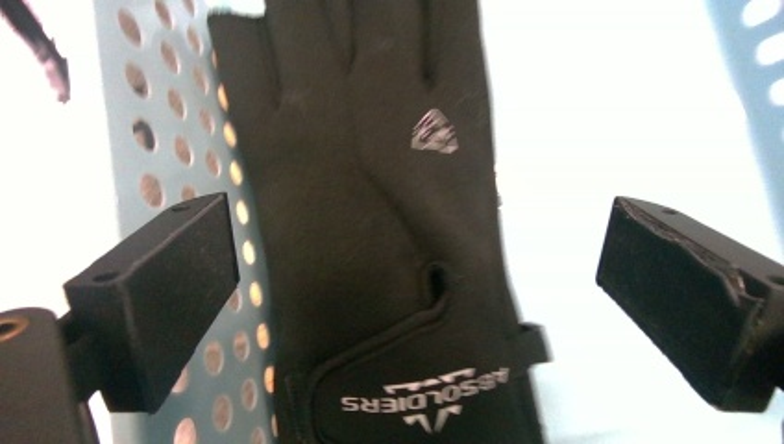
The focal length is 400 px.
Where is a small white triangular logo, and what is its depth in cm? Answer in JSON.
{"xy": [433, 137], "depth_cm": 12.7}
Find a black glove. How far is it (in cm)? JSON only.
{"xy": [352, 76], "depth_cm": 12.7}
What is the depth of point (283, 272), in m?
0.130
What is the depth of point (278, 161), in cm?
13.1
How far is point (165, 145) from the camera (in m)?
0.109
